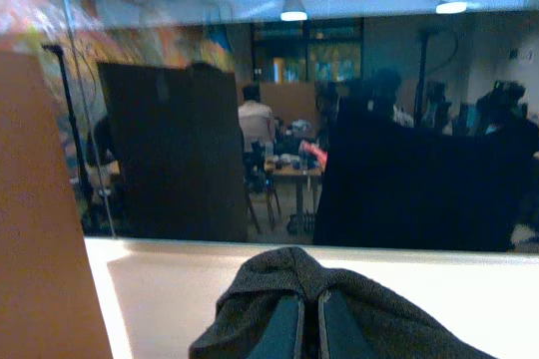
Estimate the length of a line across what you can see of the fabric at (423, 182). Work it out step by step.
True span ≈ 36.7 cm
Endpoints: (326, 169), (521, 196)
Span in pixels = sqrt((521 - 326)^2 + (196 - 169)^2) = 197 px
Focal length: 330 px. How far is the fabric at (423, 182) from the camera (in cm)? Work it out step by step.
Depth = focal length * true span / span in pixels = 330 * 36.7 / 197 = 61.5 cm
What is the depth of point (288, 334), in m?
0.062
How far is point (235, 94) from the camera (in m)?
0.621
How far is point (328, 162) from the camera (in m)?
0.632
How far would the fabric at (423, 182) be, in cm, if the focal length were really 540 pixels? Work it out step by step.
Depth = focal length * true span / span in pixels = 540 * 36.7 / 197 = 100.6 cm
